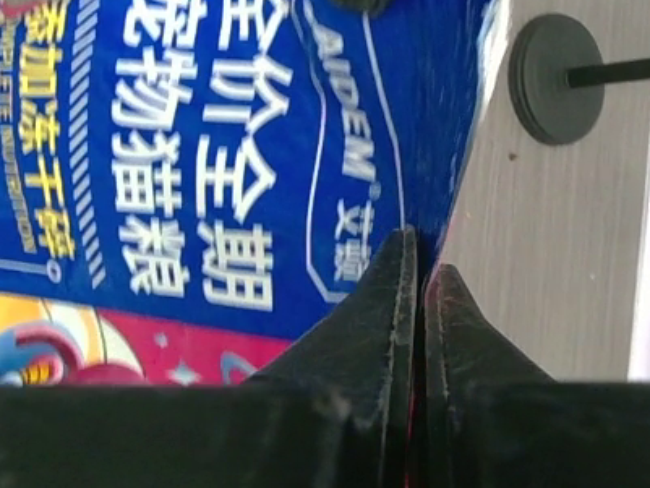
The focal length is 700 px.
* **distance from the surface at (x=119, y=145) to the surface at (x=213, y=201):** 29 millimetres
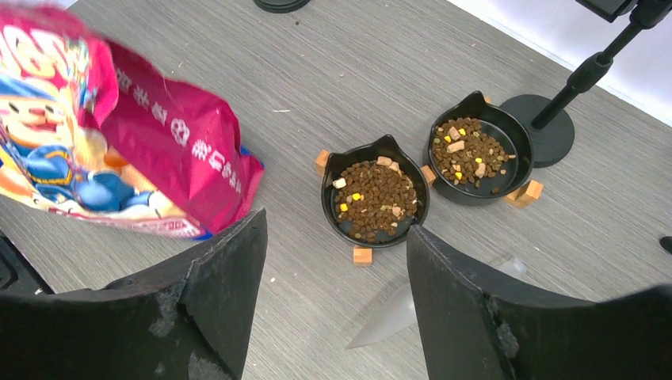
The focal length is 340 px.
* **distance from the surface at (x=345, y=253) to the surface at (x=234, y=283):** 327 millimetres
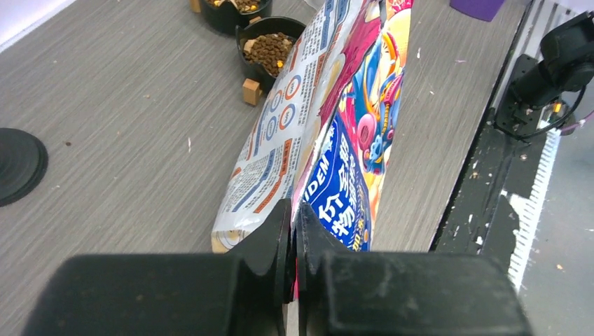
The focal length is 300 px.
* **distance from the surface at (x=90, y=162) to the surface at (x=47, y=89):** 146 millimetres
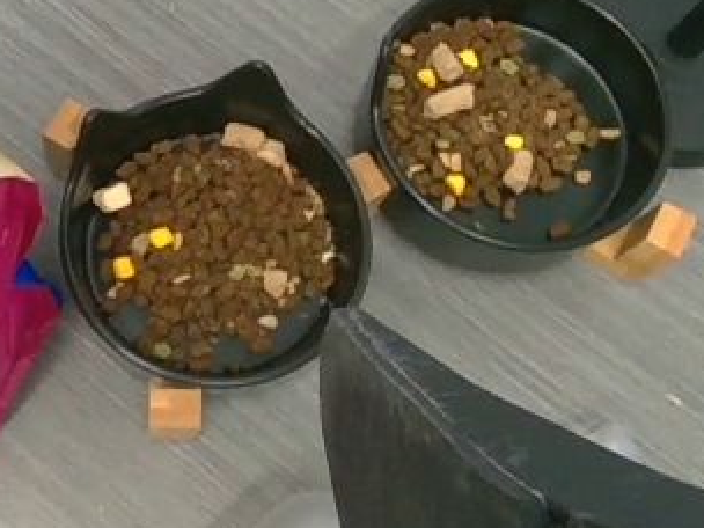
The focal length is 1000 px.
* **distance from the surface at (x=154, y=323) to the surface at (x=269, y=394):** 66 millimetres
